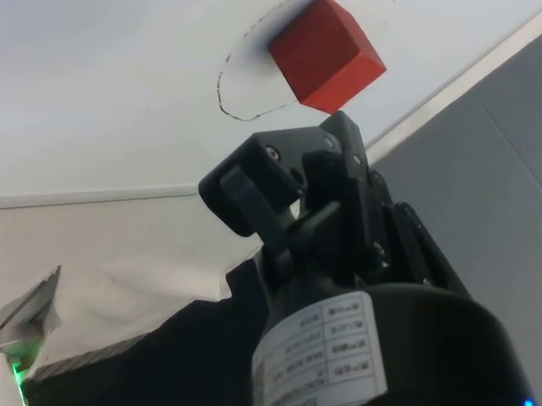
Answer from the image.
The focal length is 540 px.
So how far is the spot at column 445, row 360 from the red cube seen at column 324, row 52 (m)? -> 0.271 m.
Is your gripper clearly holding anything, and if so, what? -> No, I can't see my gripper clearly holding anything, though its tip looks close to a red cube.
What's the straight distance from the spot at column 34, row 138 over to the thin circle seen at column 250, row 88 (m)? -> 0.157 m.
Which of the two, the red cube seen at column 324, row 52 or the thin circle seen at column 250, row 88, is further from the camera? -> The thin circle.
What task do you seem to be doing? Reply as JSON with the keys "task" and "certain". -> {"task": "moving a red cube into or out of a drawn circle", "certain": false}
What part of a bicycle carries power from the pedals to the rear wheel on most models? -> The chain
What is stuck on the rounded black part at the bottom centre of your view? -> A white label with printing
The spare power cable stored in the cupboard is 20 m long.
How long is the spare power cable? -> The spare power cable is 20 m long.
